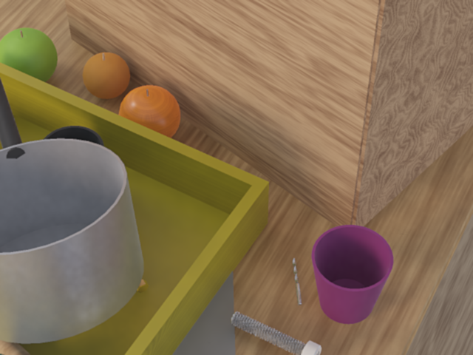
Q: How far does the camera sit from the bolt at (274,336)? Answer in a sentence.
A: The z-distance from the camera to the bolt at (274,336) is 109.7cm.
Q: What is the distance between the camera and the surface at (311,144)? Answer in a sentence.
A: Measured from the camera, the surface at (311,144) is 115.3cm away.
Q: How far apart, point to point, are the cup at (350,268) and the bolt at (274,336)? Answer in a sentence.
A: Measured point to point, the cup at (350,268) and the bolt at (274,336) are 12.2cm apart.
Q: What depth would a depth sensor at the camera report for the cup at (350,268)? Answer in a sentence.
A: The estimated depth of the cup at (350,268) from the camera is 115.2cm.
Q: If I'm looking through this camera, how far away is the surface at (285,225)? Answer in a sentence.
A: From the viewpoint of this photo, the surface at (285,225) is 121.7cm away.
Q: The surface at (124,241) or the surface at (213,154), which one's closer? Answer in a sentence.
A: In the comparison between the surface at (213,154) and the surface at (124,241), the closer to the camera is the surface at (124,241).
